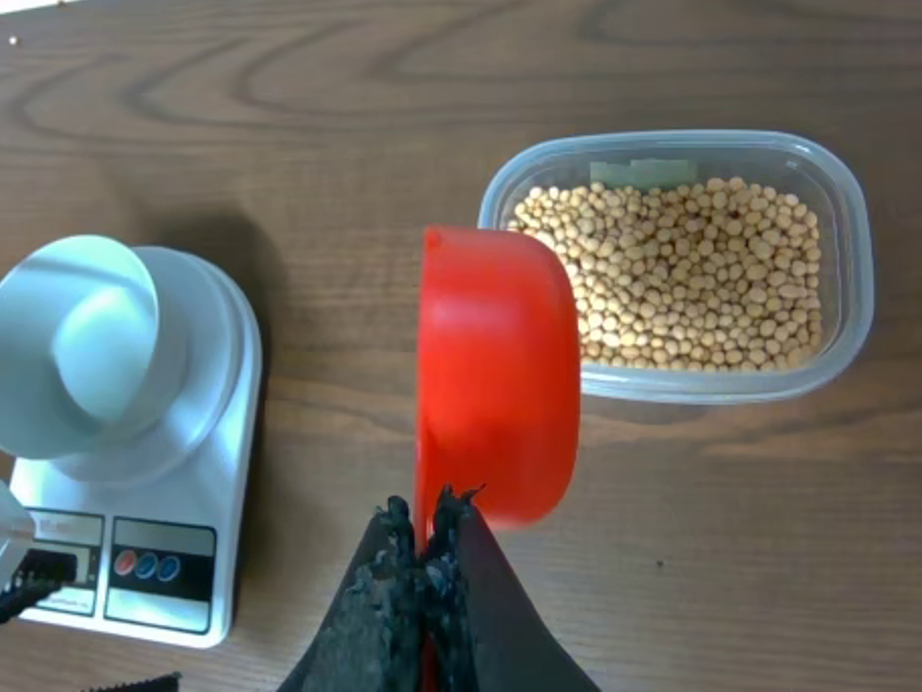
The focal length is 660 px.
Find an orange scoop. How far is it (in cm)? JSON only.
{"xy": [500, 318], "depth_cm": 10.6}
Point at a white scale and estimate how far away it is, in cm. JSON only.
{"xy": [136, 508], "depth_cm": 36.8}
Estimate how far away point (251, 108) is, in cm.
45.8
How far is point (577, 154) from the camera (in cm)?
30.6
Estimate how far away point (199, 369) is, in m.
0.362
